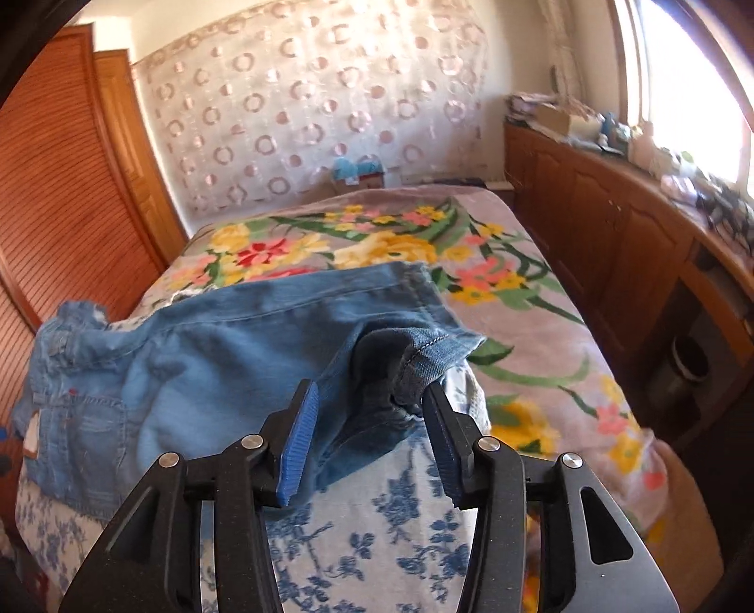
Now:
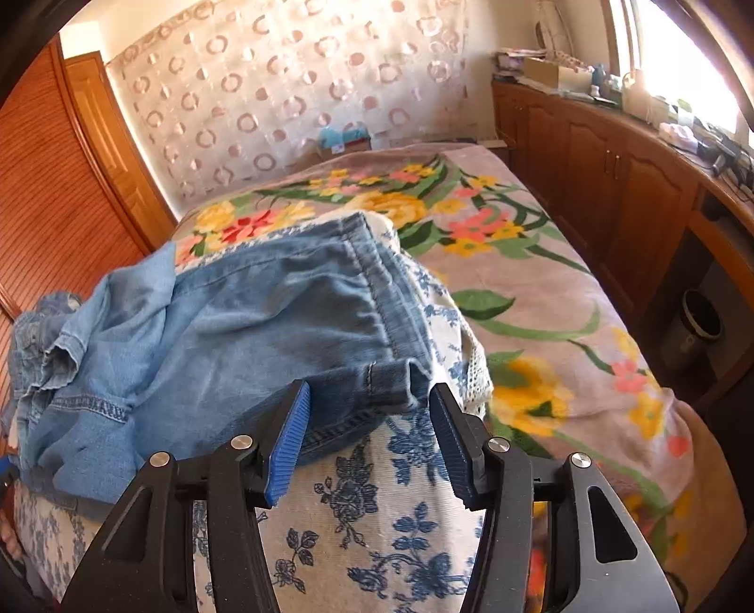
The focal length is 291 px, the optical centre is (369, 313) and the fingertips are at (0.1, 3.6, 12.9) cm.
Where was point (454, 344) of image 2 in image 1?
[460, 388]
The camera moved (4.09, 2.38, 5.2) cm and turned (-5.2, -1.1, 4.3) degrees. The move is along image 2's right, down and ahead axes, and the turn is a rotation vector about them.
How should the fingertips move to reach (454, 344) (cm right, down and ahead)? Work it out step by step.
Match in image 1: (460, 388)
Lens distortion: too large to triangulate
Depth by eye ≈ 37.4 cm
Right of the camera ≈ 11.4 cm
Down from the camera ≈ 4.2 cm
From the fingertips = (right, down, depth) − fingertips = (11.4, 4.2, 37.4) − (0.1, 3.6, 12.9) = (11.3, 0.6, 24.5) cm
Would closing now pinch that exact spot? no
